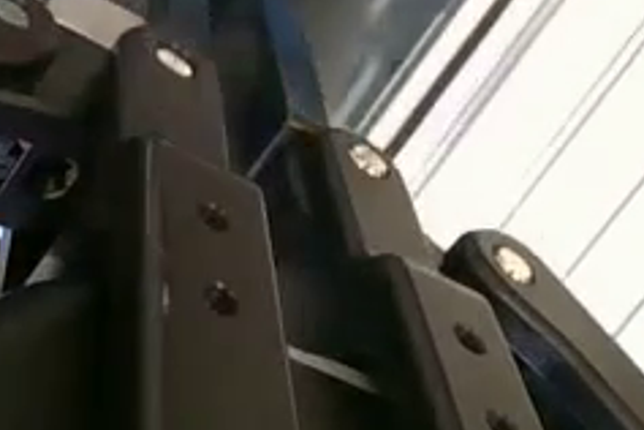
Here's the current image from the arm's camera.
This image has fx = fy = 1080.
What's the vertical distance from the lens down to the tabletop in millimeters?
346
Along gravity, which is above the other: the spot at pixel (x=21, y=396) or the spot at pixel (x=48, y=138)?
spot at pixel (x=21, y=396)
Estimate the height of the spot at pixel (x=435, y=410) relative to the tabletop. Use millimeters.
282
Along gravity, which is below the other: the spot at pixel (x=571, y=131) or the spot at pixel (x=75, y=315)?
spot at pixel (x=571, y=131)
